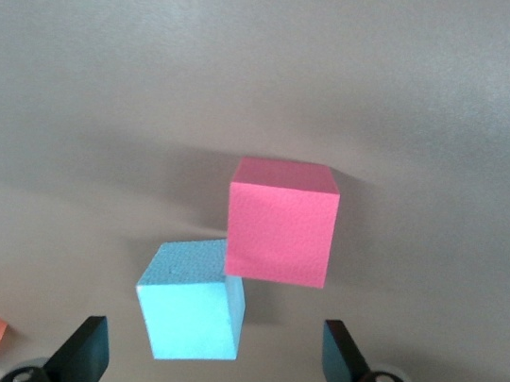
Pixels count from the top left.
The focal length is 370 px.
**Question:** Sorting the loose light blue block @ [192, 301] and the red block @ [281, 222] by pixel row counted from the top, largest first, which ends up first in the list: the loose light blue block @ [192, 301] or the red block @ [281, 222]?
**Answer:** The loose light blue block

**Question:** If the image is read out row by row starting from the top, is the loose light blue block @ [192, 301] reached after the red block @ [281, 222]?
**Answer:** Yes

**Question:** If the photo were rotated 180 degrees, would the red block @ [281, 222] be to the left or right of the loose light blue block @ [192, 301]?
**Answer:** Left

